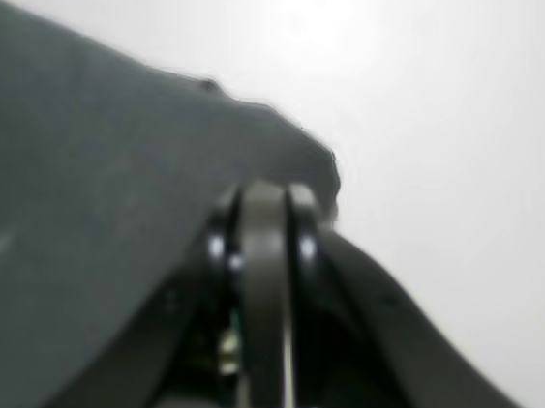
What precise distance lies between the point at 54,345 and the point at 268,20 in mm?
149

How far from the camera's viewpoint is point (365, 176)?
209mm

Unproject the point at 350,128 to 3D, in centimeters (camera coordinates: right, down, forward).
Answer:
(3.0, -2.9, 21.1)

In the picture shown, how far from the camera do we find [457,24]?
0.21 metres

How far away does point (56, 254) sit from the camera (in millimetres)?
198

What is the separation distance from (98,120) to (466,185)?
5.58 inches

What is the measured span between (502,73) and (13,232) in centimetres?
19.6

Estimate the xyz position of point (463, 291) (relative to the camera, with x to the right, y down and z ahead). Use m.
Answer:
(0.074, 0.034, 0.204)

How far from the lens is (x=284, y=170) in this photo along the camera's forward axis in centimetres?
20.3

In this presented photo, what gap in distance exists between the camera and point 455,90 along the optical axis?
0.692 feet

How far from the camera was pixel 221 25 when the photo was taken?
21.6cm

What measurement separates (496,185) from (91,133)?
6.09 inches

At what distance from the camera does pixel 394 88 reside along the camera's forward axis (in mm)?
212

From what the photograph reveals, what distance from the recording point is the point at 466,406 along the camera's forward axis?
60mm

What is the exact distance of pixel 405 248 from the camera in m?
0.21

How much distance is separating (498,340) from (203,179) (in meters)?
0.13

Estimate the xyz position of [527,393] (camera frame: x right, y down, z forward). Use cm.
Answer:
(9.9, 7.4, 19.9)

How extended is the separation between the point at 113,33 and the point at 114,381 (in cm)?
18.1
